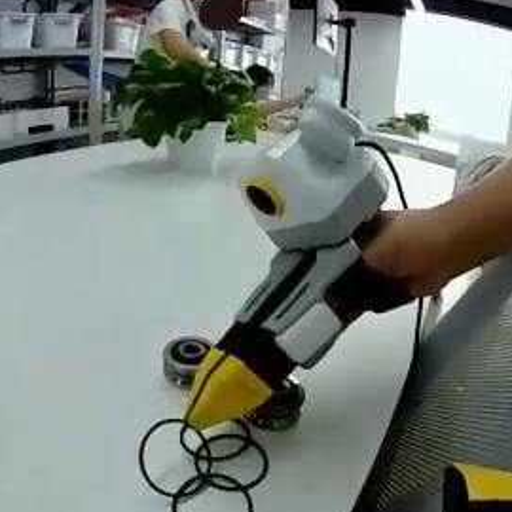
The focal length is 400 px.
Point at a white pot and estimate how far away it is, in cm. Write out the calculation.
Position in the image: (196, 154)
Edge pixels: (173, 162), (224, 142)
Size in the image = sqrt((224 - 173)^2 + (162 - 142)^2) = 55 px
Physical size ≈ 13.3 cm
Distance from the camera = focal length * physical size / size in the image = 400 * 13.3 / 55 = 96.7 cm
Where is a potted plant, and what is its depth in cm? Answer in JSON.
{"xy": [188, 103], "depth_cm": 83.8}
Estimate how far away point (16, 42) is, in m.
1.73
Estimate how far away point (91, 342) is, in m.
0.32
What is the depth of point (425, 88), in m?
4.75
